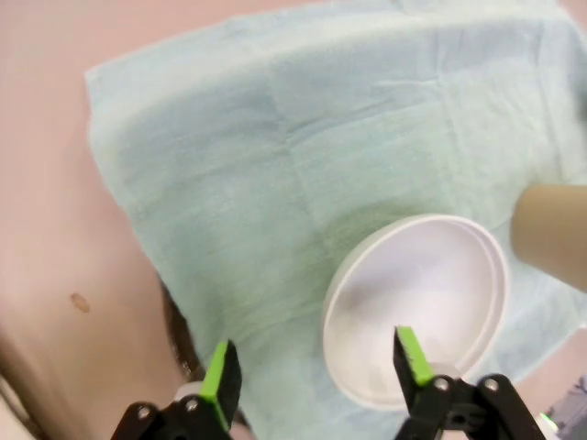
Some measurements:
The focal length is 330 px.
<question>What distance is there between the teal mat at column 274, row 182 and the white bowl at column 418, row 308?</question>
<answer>About 0.111 m, straight-line.</answer>
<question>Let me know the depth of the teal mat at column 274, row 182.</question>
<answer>It's 0.185 m away.</answer>
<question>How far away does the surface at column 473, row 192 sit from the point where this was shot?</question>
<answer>About 0.205 m from the camera.</answer>
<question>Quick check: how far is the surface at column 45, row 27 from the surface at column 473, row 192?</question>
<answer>About 0.301 m, straight-line.</answer>
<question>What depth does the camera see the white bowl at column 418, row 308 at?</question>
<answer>The depth is 0.181 m.</answer>
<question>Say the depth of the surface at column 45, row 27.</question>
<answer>Roughly 0.137 m.</answer>
